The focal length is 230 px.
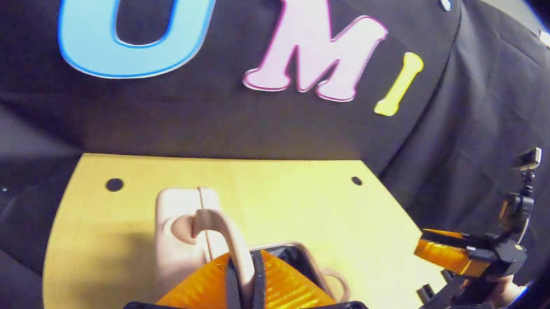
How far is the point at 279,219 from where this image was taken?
624 millimetres

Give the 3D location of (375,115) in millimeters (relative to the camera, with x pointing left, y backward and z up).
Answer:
(-359, -736, 150)

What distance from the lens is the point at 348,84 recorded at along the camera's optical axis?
607mm

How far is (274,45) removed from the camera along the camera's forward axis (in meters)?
0.47

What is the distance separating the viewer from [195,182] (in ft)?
2.14

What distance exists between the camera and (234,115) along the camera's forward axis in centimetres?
59.3

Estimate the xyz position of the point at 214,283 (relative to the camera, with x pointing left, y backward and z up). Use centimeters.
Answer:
(2.8, -9.5, -7.5)

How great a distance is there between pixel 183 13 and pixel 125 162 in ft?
1.80

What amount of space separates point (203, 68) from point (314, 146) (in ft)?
1.56

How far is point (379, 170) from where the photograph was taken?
101.0cm

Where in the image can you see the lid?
(180, 230)

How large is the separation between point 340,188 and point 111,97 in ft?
2.60

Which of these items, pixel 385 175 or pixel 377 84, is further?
pixel 385 175

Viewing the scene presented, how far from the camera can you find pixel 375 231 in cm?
66.3

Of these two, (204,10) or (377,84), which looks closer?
(204,10)

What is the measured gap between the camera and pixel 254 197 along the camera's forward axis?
669 millimetres

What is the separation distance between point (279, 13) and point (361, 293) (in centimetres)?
78.7
